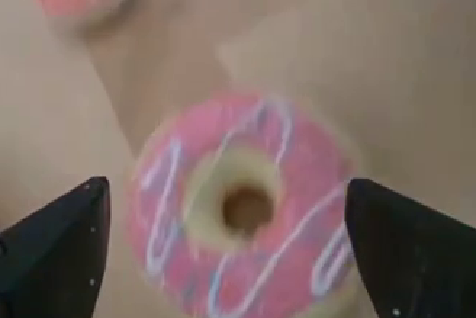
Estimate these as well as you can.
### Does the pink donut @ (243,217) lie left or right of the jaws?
right

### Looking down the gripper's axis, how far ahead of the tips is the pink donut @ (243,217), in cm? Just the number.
4.8

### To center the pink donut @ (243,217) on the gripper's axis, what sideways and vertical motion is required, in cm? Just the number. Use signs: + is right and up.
1.1, -2.9

